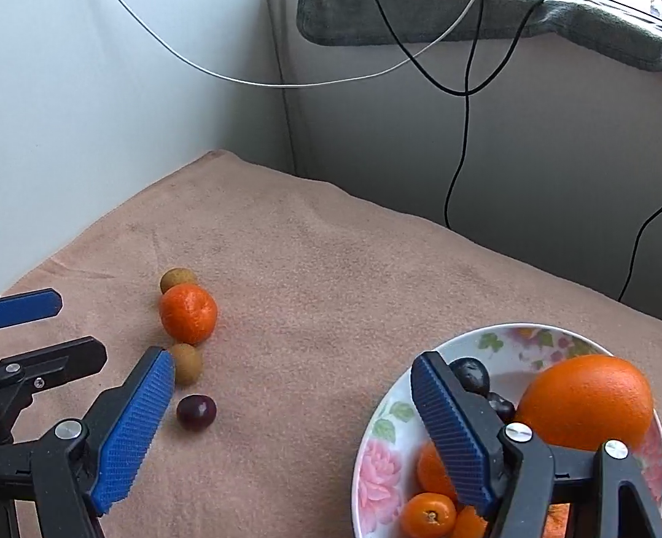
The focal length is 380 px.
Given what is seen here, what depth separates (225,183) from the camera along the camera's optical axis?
386mm

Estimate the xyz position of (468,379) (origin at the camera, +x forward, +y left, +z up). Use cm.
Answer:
(17.3, -6.9, -5.5)

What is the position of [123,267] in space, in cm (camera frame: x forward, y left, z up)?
(30.6, 18.7, 0.0)

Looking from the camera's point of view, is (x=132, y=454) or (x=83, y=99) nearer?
(x=132, y=454)

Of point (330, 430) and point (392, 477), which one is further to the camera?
point (330, 430)

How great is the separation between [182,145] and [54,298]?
0.266 meters

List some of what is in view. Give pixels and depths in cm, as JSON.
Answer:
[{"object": "peach towel", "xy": [319, 298], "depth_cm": 27.3}]

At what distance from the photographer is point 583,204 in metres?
0.334

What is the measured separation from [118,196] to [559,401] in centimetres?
42.1

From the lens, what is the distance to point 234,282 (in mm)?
286

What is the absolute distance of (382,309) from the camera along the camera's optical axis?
257 mm

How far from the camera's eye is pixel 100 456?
0.062 metres

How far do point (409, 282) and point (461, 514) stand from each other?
17.2cm

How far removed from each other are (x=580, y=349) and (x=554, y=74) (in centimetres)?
25.5

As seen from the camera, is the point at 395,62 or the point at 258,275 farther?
the point at 395,62

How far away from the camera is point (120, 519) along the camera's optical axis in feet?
0.507

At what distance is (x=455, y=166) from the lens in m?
0.407

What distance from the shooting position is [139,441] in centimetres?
7.9
